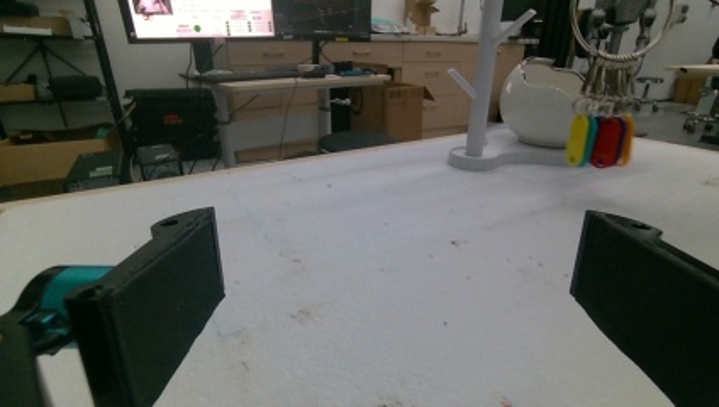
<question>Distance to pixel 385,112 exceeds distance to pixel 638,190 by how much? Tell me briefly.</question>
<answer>153.8 centimetres behind.</answer>
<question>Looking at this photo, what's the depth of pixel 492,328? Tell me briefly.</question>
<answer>Depth: 19.6 centimetres.</answer>
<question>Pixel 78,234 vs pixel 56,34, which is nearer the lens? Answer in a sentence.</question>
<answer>That's pixel 78,234.</answer>
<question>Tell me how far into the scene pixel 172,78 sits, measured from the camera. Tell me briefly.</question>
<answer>Roughly 235.5 centimetres from the viewpoint.</answer>
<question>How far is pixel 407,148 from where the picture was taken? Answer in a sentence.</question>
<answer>Pixel 407,148 sits about 55.7 centimetres away.</answer>
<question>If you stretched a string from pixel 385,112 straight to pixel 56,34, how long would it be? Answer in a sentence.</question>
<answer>They're about 190.7 centimetres apart.</answer>
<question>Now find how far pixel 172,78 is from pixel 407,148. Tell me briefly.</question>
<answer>Close to 232.2 centimetres.</answer>
